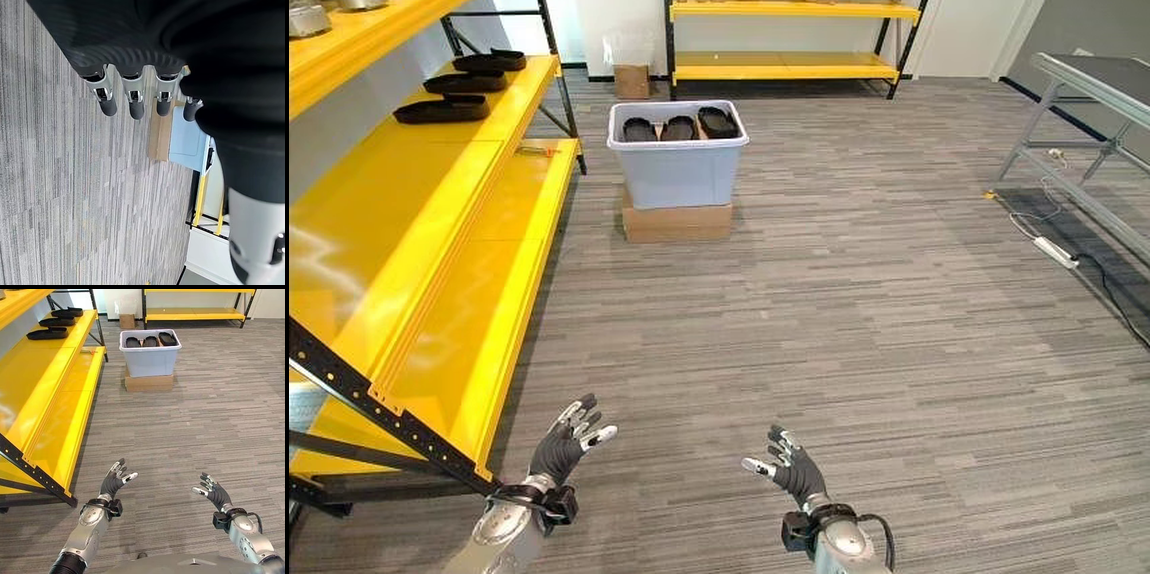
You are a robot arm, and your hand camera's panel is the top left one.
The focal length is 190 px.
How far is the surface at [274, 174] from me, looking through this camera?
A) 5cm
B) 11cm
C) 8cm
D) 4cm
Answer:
A
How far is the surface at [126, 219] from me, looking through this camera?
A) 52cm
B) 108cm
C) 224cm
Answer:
B
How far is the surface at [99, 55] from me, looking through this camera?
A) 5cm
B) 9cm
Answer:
B
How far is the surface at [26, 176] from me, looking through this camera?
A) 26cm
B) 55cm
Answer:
B
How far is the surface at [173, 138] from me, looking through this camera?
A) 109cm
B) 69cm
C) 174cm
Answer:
A
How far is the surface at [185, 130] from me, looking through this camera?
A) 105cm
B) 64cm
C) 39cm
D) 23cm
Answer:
A
